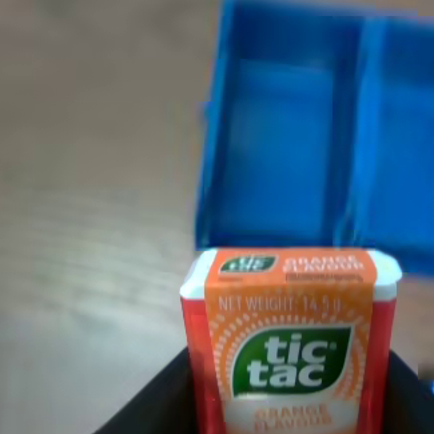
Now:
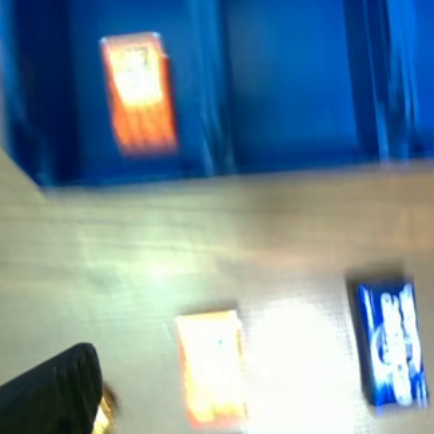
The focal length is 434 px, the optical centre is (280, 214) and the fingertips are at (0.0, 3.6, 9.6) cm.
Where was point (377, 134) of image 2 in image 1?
out of view
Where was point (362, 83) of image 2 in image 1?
out of view
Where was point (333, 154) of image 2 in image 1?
[426, 258]
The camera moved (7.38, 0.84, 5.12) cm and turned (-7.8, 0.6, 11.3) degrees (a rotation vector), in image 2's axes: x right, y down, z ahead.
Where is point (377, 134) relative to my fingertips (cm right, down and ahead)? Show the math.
In image 1: out of view, so can't triangulate
Estimated depth ≈ 25.5 cm
Right of the camera = (x − centre x) × depth / focal length = (377 − 280) × 25.5 / 434 = 5.7 cm
Down from the camera = (y − centre y) × depth / focal length = (134 − 214) × 25.5 / 434 = -4.7 cm
Offset = (right, down, depth) − fingertips = (5.7, -4.7, 25.5) − (0.0, 3.6, 9.6) = (5.7, -8.3, 15.9) cm
Between the fingers? no
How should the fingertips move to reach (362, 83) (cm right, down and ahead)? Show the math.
In image 1: out of view, so can't triangulate
Estimated depth ≈ 27.7 cm
Right of the camera = (x − centre x) × depth / focal length = (362 − 280) × 27.7 / 434 = 5.2 cm
Down from the camera = (y − centre y) × depth / focal length = (83 − 214) × 27.7 / 434 = -8.4 cm
Offset = (right, down, depth) − fingertips = (5.2, -8.4, 27.7) − (0.0, 3.6, 9.6) = (5.2, -12.0, 18.1) cm
Between the fingers? no
